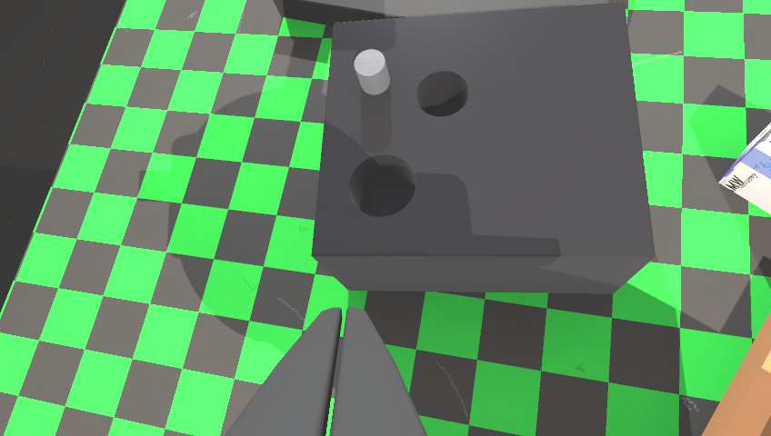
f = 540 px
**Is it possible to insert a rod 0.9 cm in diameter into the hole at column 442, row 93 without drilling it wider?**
yes

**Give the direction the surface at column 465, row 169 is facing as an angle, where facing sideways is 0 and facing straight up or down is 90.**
about 90 degrees

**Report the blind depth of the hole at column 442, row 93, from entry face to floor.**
about 1.9 cm

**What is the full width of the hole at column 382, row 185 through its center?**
about 2.1 cm

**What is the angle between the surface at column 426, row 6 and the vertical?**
about 90 degrees

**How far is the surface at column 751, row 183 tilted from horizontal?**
about 90 degrees

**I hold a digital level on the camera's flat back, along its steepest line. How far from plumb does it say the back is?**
about 68 degrees

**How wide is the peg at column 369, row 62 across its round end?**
about 1.0 cm

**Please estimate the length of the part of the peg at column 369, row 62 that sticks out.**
about 1.1 cm

